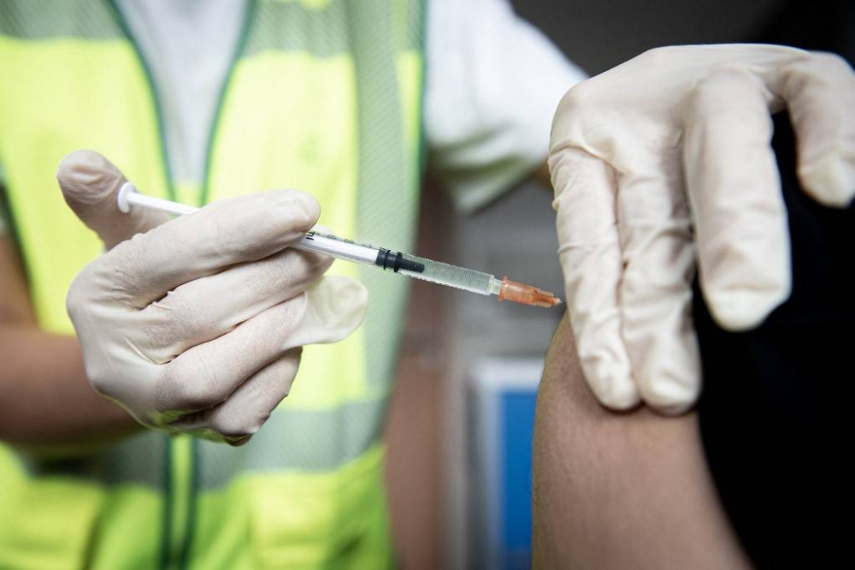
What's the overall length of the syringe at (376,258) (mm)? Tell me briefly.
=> Best guess, 148mm.
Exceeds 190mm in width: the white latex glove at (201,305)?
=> Nope.
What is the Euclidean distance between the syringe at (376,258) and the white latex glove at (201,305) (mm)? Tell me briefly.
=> approx 58mm
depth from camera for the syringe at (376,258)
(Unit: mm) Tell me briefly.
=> I'd estimate 273mm.
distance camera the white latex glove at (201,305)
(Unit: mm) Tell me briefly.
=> That's 269mm.
